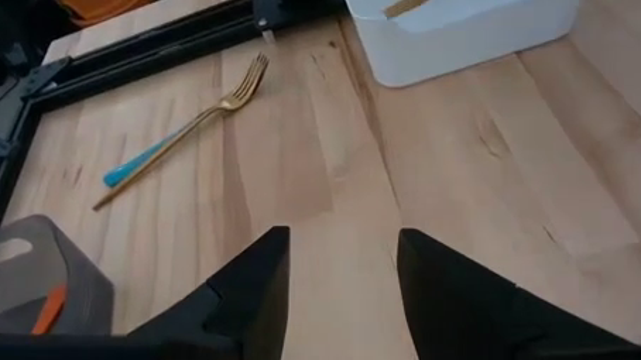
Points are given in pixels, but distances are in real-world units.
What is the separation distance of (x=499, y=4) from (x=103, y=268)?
38.9cm

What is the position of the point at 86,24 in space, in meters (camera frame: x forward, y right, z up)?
(2.335, -1.223, 0.812)

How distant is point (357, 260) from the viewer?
0.324 m

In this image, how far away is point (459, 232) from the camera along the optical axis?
12.44 inches

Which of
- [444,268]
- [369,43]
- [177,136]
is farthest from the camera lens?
[177,136]

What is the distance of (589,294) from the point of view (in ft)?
0.883

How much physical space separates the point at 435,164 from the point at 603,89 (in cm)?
14.2

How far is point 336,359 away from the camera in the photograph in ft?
0.938

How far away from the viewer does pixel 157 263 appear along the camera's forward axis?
0.371 metres

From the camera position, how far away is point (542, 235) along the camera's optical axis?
0.979 ft

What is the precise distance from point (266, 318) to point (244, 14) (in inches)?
21.30

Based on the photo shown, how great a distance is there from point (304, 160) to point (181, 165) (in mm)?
125

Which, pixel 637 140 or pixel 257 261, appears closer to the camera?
pixel 257 261

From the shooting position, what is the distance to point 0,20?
2.316 metres

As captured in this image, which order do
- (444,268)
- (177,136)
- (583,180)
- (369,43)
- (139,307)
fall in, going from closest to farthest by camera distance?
1. (444,268)
2. (583,180)
3. (139,307)
4. (369,43)
5. (177,136)

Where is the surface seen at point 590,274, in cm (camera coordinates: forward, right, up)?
(27.6, 16.1, -5.7)

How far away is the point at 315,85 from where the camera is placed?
45.1 centimetres

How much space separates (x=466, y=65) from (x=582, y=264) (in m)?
0.199

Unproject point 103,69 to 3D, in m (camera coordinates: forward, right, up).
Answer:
(0.553, -0.267, 0.136)

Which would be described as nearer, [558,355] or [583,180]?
[558,355]

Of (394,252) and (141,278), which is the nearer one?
(394,252)

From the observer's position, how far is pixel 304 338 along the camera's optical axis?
11.81 inches

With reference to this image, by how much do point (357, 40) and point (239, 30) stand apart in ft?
0.474
